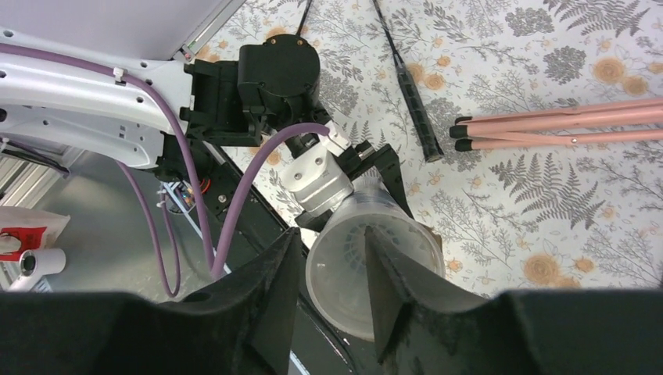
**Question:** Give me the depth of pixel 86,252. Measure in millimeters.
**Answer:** It's about 697 millimeters away.

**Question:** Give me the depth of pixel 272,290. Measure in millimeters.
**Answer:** It's about 87 millimeters away.

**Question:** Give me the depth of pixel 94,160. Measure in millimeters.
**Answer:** It's about 733 millimeters away.

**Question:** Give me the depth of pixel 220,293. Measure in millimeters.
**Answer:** It's about 77 millimeters away.

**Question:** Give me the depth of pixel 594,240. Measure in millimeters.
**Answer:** It's about 471 millimeters away.

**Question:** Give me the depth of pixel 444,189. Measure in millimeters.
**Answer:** It's about 535 millimeters away.

